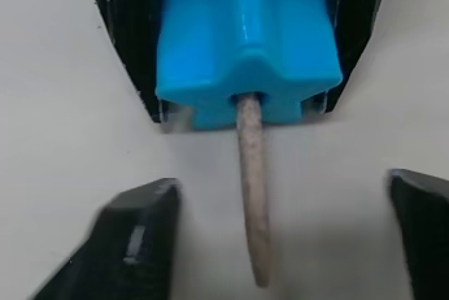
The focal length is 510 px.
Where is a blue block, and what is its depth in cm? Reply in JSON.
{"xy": [245, 24], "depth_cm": 8.2}
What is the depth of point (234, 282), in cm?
9.6
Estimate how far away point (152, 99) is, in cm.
9.8
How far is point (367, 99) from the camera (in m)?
0.108
